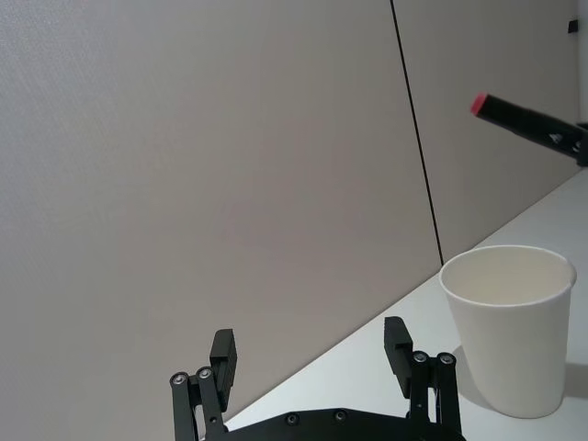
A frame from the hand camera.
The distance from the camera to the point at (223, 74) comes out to 33.3 cm.
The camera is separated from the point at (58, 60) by 26.8 cm.
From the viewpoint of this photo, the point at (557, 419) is 27.1 cm away.
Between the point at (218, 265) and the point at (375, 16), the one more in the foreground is the point at (218, 265).
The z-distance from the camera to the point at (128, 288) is 30.7 cm.
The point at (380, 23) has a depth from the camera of 42.3 cm.
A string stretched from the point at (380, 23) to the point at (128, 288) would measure 39.4 cm.
